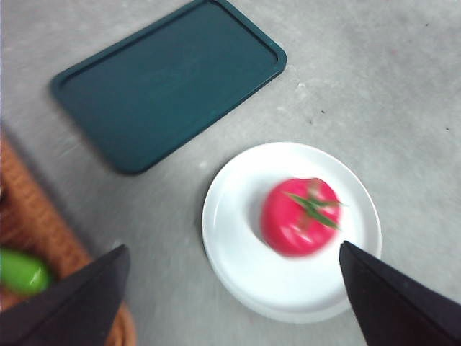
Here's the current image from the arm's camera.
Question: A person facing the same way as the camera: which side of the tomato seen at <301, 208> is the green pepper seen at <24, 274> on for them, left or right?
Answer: left

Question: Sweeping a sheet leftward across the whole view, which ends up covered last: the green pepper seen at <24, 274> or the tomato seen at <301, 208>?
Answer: the green pepper

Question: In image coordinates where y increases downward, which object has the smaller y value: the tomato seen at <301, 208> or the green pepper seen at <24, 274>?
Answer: the tomato

